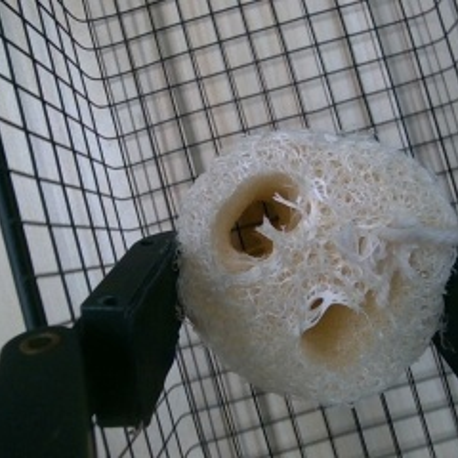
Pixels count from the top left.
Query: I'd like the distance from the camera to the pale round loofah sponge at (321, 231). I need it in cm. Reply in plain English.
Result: The pale round loofah sponge at (321, 231) is at a depth of 7.5 centimeters.
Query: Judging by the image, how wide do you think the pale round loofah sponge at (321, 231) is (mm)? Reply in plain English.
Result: Measured across, the pale round loofah sponge at (321, 231) comes to 57 millimeters.
